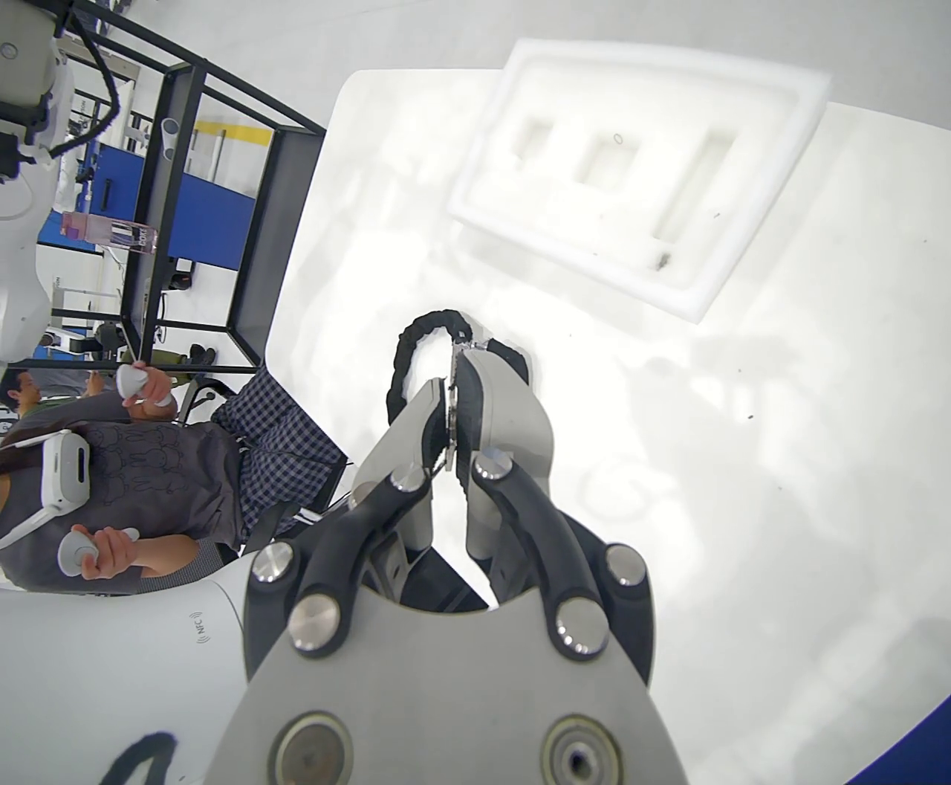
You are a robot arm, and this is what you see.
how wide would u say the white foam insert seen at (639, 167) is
20.4 cm

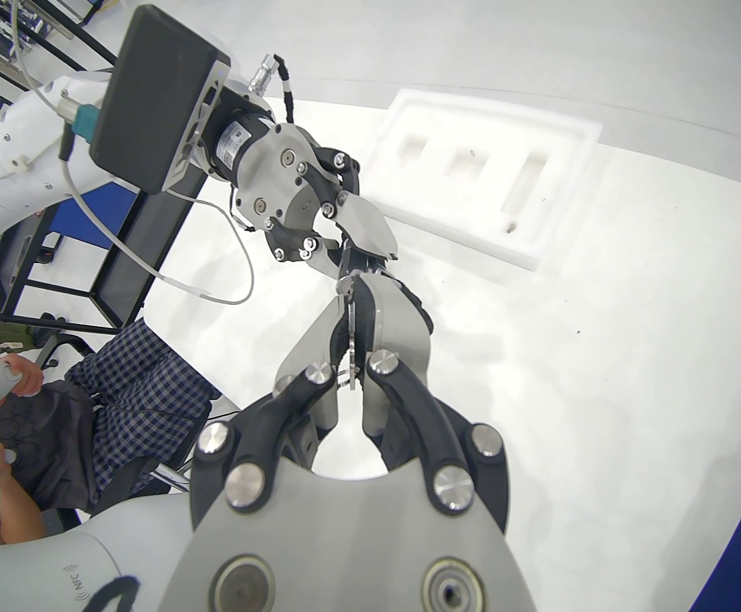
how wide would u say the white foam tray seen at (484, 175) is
21.0 cm

